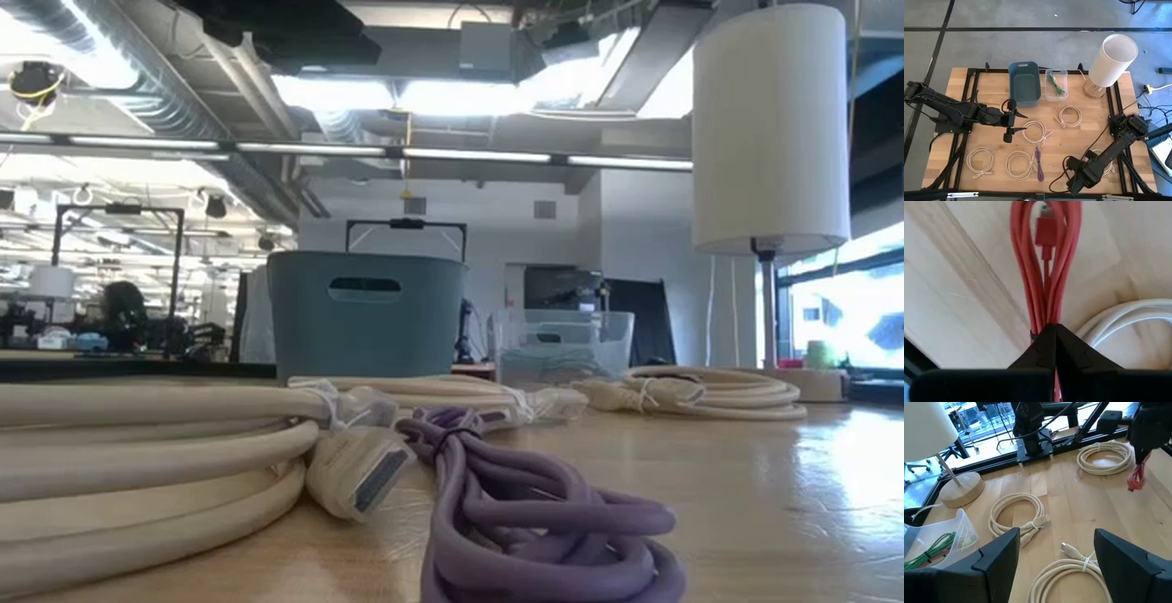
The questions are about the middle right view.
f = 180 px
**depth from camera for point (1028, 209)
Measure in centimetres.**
The depth of point (1028, 209) is 10.1 centimetres.

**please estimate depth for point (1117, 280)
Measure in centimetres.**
From where the picture was taken, point (1117, 280) is about 15.7 centimetres away.

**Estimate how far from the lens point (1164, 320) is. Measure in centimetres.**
Looking through the camera, point (1164, 320) is about 17.5 centimetres away.

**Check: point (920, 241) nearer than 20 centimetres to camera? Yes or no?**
Yes.

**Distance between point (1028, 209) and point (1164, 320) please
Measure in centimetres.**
Point (1028, 209) and point (1164, 320) sit about 16.4 centimetres from each other.

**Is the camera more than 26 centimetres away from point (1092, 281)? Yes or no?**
No.

